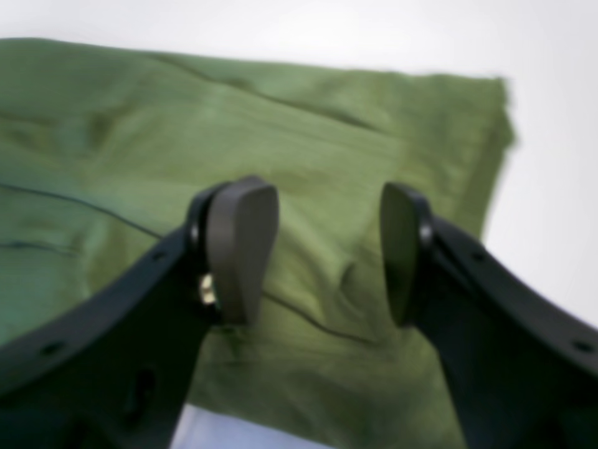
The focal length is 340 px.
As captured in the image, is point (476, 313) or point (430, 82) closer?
point (476, 313)

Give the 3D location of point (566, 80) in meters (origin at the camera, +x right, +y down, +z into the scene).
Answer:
(0.175, -0.094, 0.211)

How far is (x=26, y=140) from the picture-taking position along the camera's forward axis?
0.735 feet

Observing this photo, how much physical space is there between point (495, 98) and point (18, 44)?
1.057 ft

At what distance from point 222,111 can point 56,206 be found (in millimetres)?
112

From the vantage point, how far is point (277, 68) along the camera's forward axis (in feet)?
0.735

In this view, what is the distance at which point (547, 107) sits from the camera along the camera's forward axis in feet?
0.689

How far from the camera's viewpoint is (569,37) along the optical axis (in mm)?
213

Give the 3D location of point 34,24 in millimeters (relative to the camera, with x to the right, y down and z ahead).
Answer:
(-193, -146, 259)

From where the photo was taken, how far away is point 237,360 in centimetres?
18.1

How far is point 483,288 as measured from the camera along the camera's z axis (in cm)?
6.6

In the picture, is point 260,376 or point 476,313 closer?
point 476,313

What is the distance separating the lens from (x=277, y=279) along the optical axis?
0.186 m

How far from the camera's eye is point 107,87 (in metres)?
0.230

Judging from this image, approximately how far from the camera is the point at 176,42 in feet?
0.797

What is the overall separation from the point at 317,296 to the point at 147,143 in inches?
5.62

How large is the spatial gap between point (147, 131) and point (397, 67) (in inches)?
6.55

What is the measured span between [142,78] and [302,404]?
22.2cm

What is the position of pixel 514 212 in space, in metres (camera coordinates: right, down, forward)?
(0.135, -0.007, 0.205)

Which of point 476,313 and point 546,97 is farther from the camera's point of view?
point 546,97

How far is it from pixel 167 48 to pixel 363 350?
235 mm
